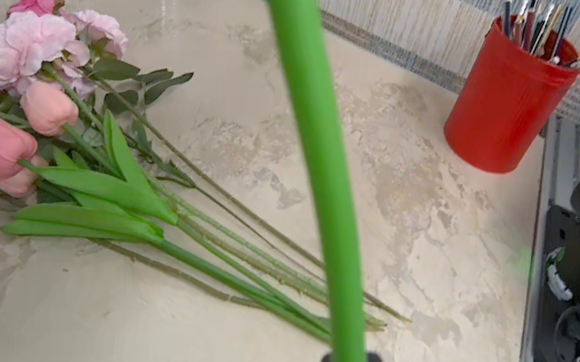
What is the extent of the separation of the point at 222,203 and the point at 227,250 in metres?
0.046

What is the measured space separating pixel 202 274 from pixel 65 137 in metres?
0.166

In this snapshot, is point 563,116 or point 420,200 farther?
point 563,116

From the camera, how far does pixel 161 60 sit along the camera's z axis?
23.59 inches

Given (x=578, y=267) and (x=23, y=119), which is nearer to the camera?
(x=578, y=267)

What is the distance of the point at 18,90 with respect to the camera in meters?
0.443

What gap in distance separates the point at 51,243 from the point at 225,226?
137mm

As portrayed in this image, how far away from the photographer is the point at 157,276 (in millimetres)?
407

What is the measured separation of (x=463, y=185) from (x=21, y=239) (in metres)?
0.439

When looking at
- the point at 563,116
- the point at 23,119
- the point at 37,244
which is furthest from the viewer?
the point at 563,116

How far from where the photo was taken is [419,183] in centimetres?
52.4

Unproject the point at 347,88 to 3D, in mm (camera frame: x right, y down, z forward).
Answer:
(82, -123, 625)

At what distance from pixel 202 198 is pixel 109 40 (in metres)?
0.209

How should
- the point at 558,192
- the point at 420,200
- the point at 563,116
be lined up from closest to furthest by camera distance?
the point at 420,200 → the point at 558,192 → the point at 563,116

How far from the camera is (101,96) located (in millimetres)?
529

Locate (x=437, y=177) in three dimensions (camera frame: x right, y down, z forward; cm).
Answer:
(17.9, -0.5, 53.6)

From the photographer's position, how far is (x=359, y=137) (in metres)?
0.561

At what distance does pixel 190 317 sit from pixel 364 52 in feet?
1.520

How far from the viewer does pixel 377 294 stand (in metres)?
0.422

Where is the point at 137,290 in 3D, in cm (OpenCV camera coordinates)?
(-11.6, 7.7, 39.8)

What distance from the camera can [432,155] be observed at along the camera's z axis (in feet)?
1.834

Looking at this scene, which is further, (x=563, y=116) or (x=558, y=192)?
(x=563, y=116)

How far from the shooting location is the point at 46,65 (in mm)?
451
